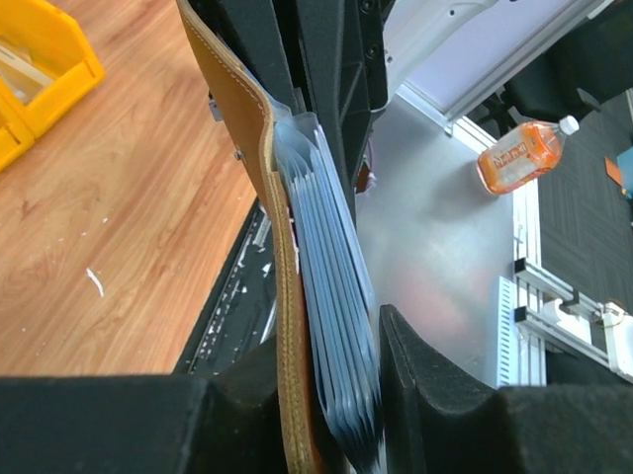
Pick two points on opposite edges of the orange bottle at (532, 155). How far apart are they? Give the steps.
Real span ≈ 10.1 cm
Edge pixels: (516, 127), (542, 173)
Span in the image = √((542 − 516)² + (173 − 127)²) = 53 px
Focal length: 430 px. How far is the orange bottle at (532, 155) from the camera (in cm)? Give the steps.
Depth = focal length × real span ÷ span in the image = 430 × 10.1 ÷ 53 = 81.9 cm
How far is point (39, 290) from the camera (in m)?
0.408
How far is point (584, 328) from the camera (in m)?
0.895
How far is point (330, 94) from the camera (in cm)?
13.0
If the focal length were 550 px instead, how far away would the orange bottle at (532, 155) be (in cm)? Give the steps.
Depth = focal length × real span ÷ span in the image = 550 × 10.1 ÷ 53 = 104.8 cm
